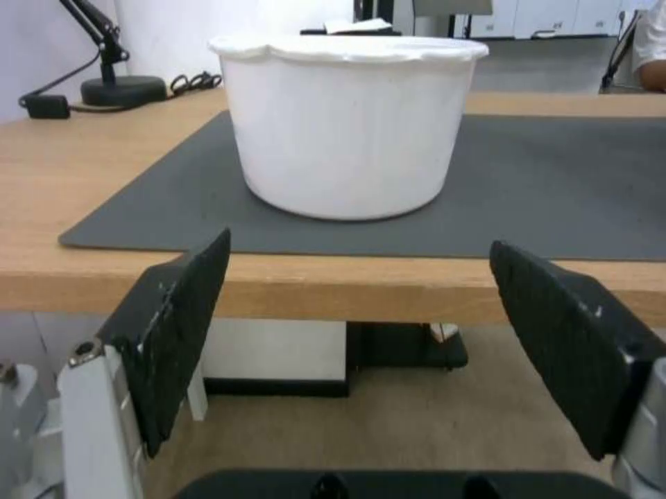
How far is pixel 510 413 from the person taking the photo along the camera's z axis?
1.097m

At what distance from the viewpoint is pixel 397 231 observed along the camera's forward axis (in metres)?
0.265

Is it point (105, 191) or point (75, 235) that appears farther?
point (105, 191)

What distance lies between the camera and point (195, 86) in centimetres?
74.1

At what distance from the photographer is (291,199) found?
26.6 centimetres

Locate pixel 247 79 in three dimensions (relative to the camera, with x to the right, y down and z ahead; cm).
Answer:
(-5.9, -8.9, 23.4)

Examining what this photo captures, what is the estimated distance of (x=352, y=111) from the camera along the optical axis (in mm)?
226

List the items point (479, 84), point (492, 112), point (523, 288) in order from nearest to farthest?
point (523, 288), point (492, 112), point (479, 84)

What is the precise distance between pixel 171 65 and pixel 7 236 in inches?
25.10

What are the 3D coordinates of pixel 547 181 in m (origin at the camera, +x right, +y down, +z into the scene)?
(0.219, -0.052, 0.342)

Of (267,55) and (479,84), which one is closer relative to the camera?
(267,55)

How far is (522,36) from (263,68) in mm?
3107

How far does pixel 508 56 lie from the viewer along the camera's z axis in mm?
2850

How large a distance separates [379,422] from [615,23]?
3.138 metres

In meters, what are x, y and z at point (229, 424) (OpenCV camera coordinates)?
(-0.326, 0.415, 1.065)

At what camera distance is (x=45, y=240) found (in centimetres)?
25.6

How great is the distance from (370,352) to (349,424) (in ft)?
0.759

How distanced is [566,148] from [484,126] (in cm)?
11.6

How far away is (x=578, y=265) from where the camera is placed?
0.768 feet

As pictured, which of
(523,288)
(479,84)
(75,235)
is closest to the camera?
(523,288)

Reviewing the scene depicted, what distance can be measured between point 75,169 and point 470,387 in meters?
1.186

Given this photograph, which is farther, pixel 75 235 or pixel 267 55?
pixel 75 235

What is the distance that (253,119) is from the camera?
24.7cm
